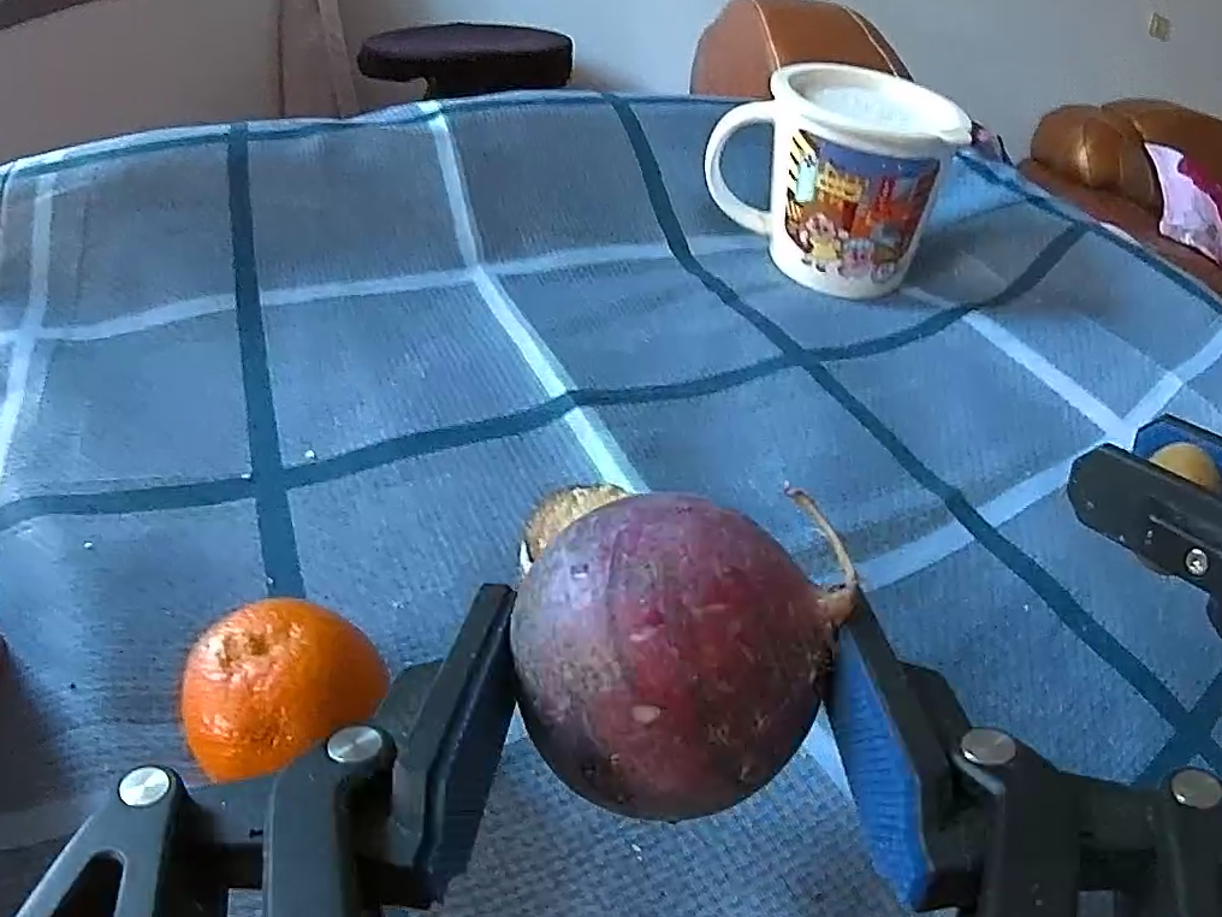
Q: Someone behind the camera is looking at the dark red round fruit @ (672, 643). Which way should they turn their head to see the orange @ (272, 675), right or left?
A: left
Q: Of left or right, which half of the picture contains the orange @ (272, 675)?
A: left
